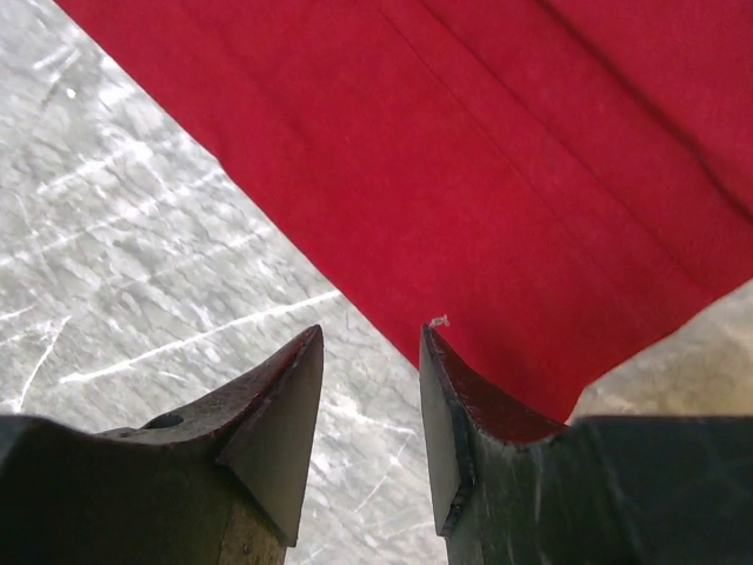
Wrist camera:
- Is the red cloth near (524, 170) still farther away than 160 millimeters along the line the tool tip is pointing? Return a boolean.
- false
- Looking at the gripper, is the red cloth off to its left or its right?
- right
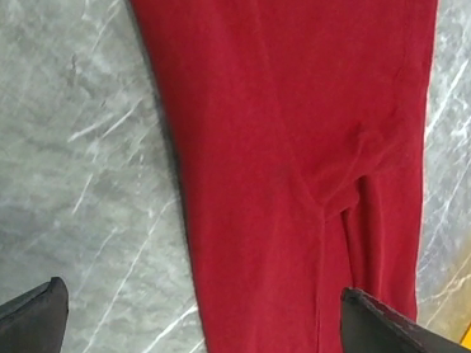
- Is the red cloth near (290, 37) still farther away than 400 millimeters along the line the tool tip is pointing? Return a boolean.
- false
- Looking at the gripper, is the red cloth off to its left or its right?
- right
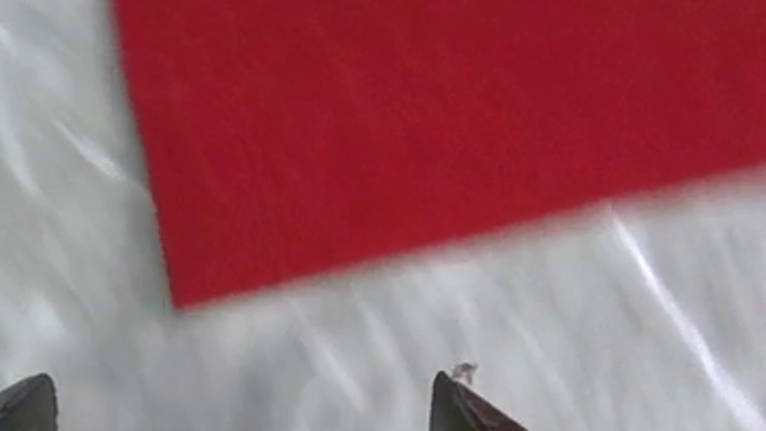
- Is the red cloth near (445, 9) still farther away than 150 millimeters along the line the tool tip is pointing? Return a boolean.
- false
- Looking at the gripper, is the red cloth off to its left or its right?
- right
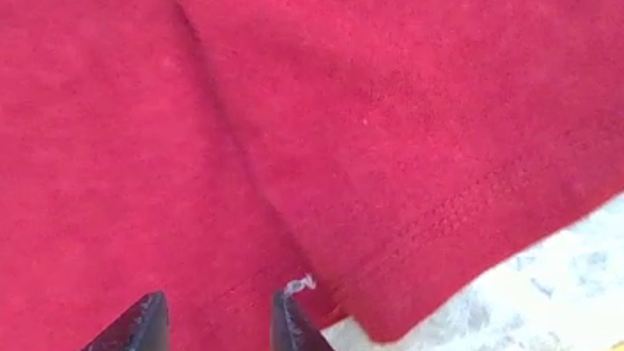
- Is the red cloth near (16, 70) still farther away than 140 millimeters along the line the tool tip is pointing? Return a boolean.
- false
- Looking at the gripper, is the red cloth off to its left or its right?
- left
